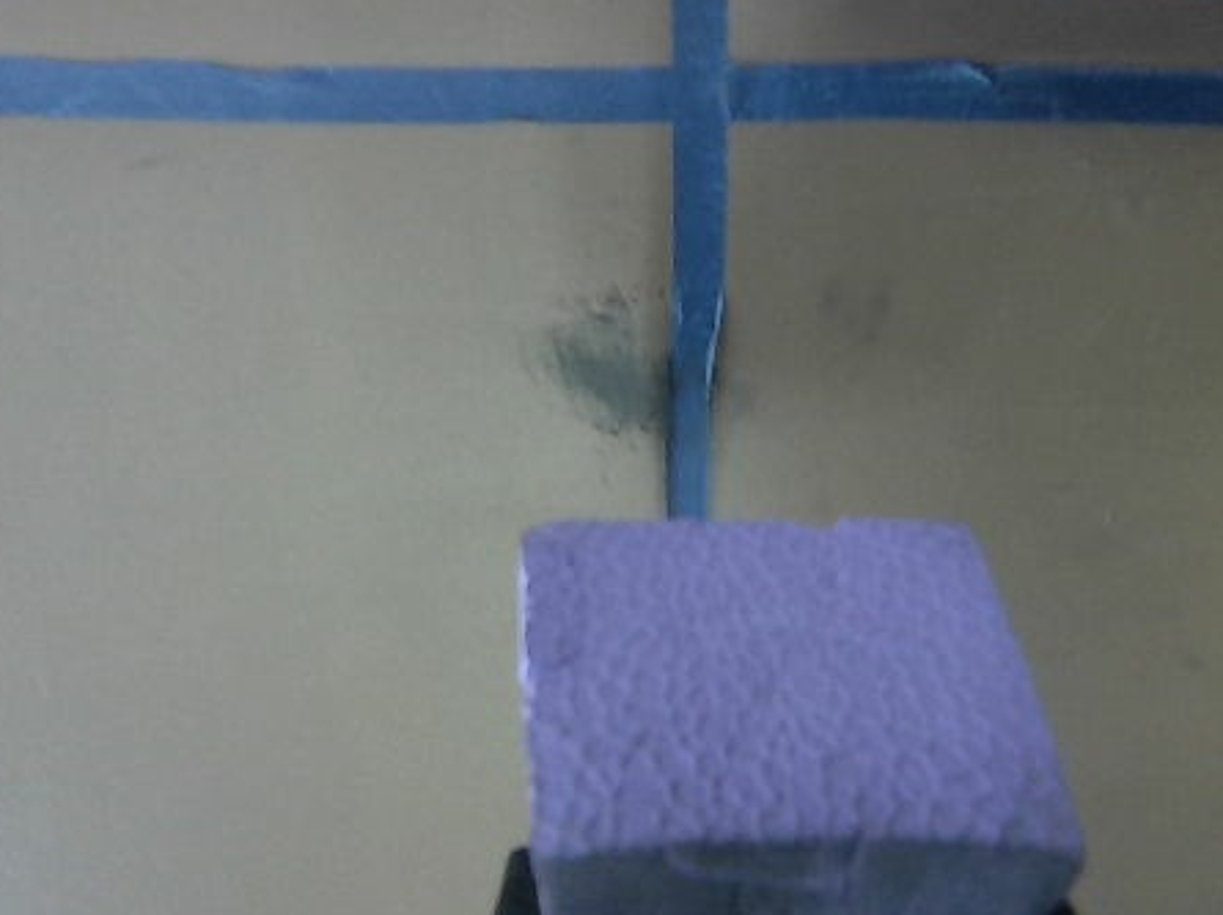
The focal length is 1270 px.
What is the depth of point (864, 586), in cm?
15.2
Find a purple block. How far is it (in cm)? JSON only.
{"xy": [806, 825], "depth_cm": 12.3}
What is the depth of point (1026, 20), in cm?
22.7
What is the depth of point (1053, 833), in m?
0.125
